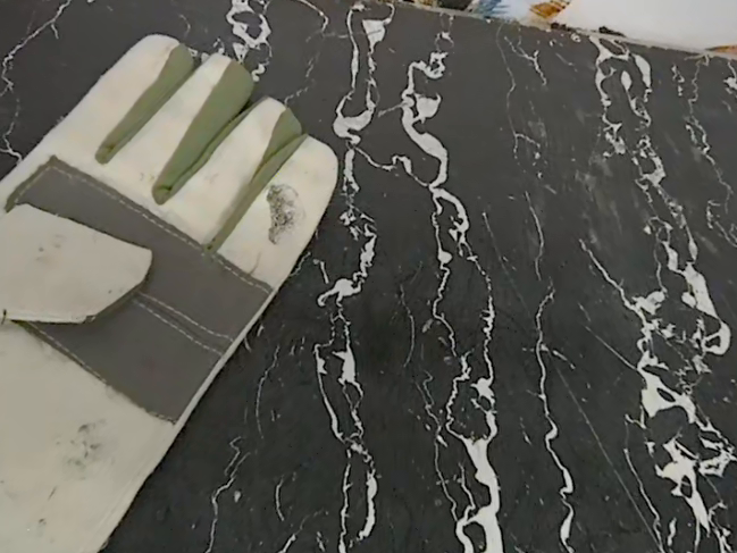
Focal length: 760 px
depth of pixel (137, 396): 31.9cm
closest between pixel (547, 298) and pixel (586, 99): Pixel (547, 298)
pixel (669, 285) camera depth: 40.1cm
range to pixel (717, 309): 39.9cm
camera-to-pixel (583, 363) distance: 36.8cm
